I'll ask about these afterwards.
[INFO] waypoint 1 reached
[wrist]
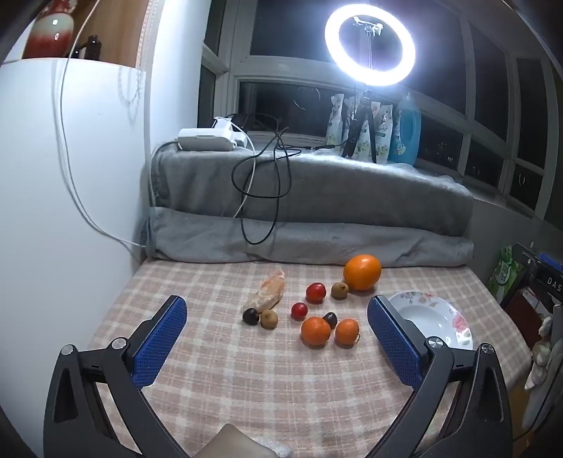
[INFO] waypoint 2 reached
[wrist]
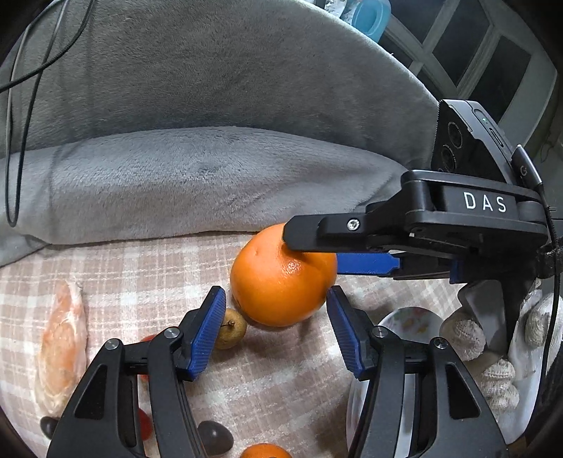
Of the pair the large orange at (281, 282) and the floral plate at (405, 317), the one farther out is the floral plate.
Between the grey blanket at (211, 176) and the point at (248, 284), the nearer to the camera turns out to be the point at (248, 284).
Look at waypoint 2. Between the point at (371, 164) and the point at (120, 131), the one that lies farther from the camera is the point at (371, 164).
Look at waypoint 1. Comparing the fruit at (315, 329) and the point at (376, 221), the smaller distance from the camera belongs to the fruit at (315, 329).
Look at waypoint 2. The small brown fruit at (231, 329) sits 12 cm from the camera.
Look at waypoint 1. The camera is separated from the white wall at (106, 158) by 25 cm.
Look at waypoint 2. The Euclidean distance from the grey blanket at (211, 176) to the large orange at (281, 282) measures 9 cm.
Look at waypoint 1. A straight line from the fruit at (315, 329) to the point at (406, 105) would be 82 cm long.
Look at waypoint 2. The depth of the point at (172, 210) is 14 cm.
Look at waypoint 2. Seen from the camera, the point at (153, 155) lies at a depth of 12 cm.
